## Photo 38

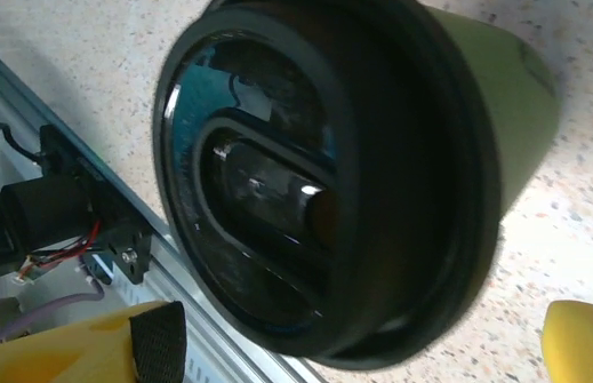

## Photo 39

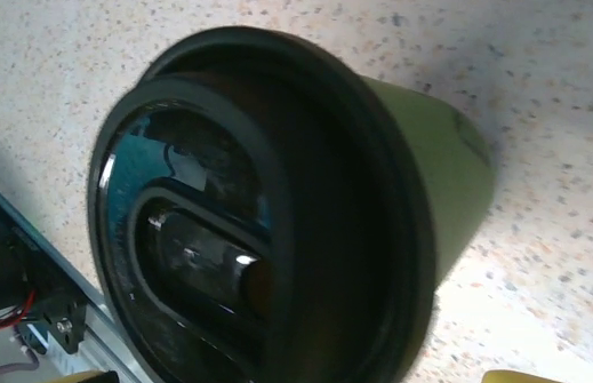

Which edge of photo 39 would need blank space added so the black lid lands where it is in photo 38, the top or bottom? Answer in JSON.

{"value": "bottom"}

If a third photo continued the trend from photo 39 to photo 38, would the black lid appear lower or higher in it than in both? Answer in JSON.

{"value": "higher"}

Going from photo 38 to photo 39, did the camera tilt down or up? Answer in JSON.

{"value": "up"}

